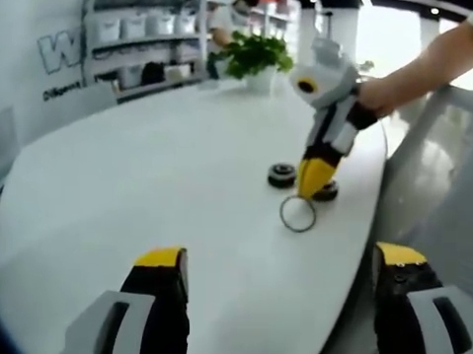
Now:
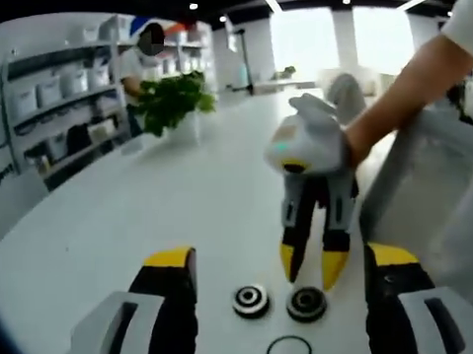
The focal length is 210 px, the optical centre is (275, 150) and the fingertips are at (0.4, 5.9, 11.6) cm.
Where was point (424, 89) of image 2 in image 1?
[445, 63]
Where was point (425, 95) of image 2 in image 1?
[446, 69]
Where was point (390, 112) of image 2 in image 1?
[413, 78]
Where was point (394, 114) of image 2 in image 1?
[417, 81]
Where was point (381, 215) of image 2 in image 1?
[398, 171]
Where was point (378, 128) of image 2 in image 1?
[402, 89]
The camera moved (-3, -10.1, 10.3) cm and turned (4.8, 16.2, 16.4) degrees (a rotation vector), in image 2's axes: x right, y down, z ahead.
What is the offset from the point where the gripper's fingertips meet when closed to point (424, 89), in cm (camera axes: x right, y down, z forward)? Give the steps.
Match in image 1: (445, 63)
Lens distortion: too large to triangulate
Estimated depth ≈ 22.5 cm
Right of the camera ≈ 20.4 cm
Down from the camera ≈ -8.4 cm
From the fingertips = (right, down, depth) - fingertips = (20.4, -8.4, 22.5) - (0.4, 5.9, 11.6) = (20.0, -14.3, 10.9) cm
Would closing now pinch that exact spot? no
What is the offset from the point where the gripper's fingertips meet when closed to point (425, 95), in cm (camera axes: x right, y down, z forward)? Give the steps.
Match in image 1: (446, 69)
Lens distortion: too large to triangulate
Estimated depth ≈ 22.7 cm
Right of the camera ≈ 20.6 cm
Down from the camera ≈ -7.7 cm
From the fingertips = (right, down, depth) - fingertips = (20.6, -7.7, 22.7) - (0.4, 5.9, 11.6) = (20.2, -13.6, 11.1) cm
Would closing now pinch that exact spot? no
